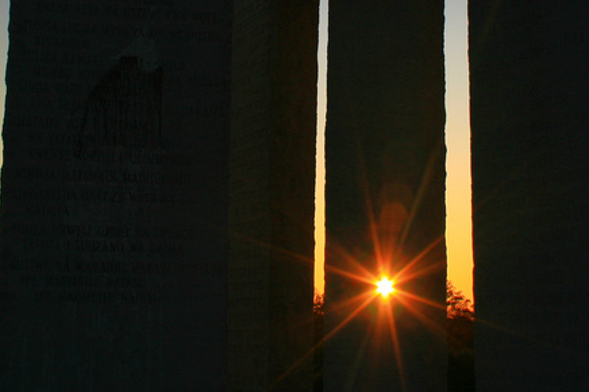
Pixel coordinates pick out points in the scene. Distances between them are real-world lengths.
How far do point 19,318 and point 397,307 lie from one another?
5276 mm

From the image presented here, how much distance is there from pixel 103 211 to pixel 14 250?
1.25 m

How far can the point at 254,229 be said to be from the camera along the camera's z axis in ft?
60.2

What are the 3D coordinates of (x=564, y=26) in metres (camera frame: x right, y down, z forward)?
(3.43, -2.15, 12.73)

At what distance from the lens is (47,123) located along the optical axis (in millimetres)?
14701

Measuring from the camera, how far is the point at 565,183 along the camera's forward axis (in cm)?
1265

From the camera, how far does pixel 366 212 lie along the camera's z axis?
1568 cm

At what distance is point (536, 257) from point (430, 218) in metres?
2.62

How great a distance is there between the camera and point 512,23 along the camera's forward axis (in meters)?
13.7

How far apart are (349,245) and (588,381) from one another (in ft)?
15.5

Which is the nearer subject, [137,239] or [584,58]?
[584,58]

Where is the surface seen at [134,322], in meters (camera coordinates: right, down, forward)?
(-2.16, 1.70, 14.58)

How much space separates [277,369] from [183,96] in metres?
5.25

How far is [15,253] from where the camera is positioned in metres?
14.5

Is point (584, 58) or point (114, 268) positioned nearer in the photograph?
point (584, 58)

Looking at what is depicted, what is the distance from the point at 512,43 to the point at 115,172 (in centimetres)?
581

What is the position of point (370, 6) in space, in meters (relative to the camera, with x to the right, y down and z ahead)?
(1.17, -2.95, 15.78)

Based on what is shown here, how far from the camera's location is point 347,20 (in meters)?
16.0

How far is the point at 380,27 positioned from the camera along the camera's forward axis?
15.7 metres

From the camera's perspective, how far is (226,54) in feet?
50.3

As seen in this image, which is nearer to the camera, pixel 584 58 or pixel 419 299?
pixel 584 58
